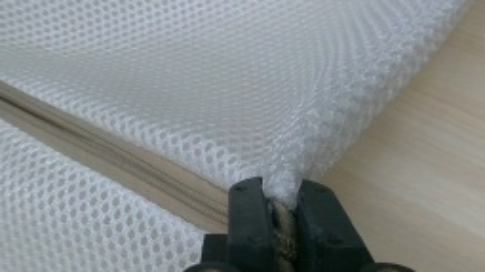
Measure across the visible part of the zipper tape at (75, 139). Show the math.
Actual size ≈ 1.7 cm
Opposite edges: (51, 148), (70, 114)
Size in the image = √((70 - 51)² + (148 - 114)²) = 39 px
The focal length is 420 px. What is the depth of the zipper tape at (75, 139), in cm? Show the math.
Depth = focal length × actual size / size in the image = 420 × 1.7 / 39 = 18.3 cm
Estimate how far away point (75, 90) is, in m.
0.18
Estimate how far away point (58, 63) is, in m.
0.19
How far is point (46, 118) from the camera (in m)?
0.18
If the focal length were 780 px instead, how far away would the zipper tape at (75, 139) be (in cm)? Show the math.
Depth = focal length × actual size / size in the image = 780 × 1.7 / 39 = 34.0 cm
